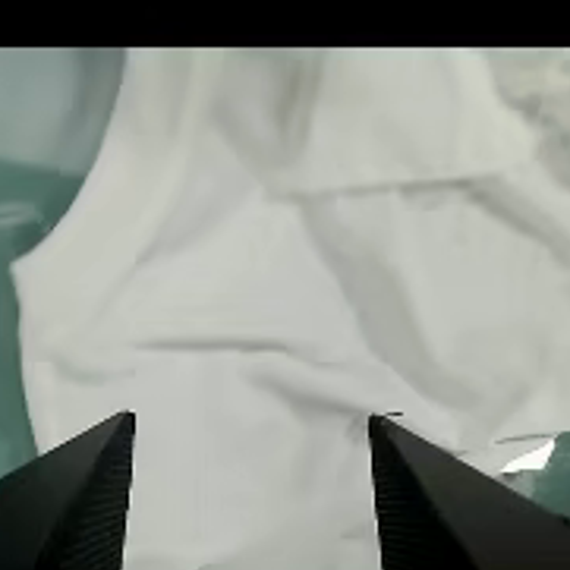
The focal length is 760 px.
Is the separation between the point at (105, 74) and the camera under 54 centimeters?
Yes.

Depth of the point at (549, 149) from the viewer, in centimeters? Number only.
45.7

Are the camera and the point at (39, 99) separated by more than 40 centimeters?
No.

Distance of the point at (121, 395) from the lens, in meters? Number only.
0.296

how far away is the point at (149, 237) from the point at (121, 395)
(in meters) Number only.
0.064

